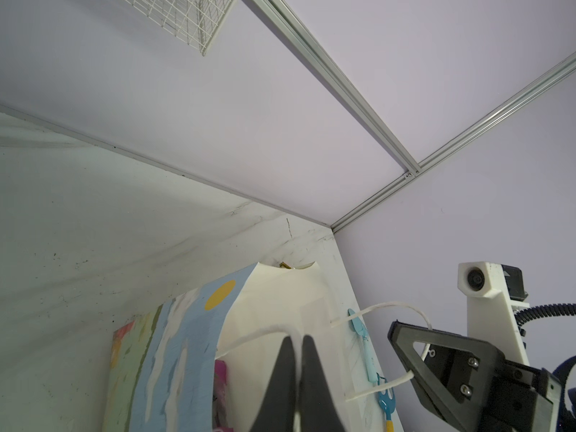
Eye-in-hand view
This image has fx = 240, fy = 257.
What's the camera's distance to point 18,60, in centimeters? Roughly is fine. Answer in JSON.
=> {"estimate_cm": 38}
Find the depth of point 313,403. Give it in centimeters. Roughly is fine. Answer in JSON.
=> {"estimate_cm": 6}
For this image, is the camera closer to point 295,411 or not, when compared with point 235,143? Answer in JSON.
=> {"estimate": true}
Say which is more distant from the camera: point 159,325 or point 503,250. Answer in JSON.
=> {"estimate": "point 503,250"}
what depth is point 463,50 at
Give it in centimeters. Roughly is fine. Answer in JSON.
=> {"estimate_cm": 53}
